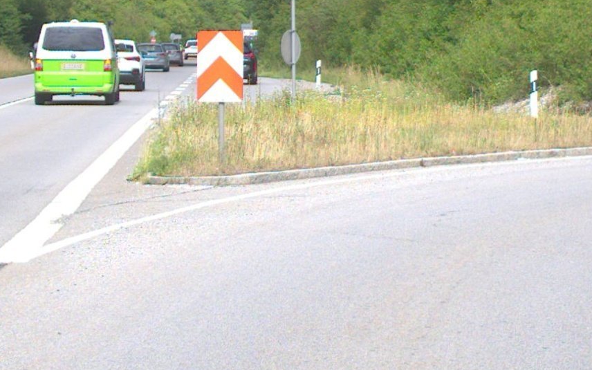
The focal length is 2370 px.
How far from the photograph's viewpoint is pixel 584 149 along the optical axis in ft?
99.9

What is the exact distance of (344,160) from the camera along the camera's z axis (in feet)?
85.8

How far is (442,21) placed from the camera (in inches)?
2930

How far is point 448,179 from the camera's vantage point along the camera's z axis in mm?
25050

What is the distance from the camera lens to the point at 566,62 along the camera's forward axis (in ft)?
180

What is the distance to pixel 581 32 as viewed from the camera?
53.3 metres

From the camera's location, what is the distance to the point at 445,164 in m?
27.5

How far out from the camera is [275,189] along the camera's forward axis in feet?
76.4
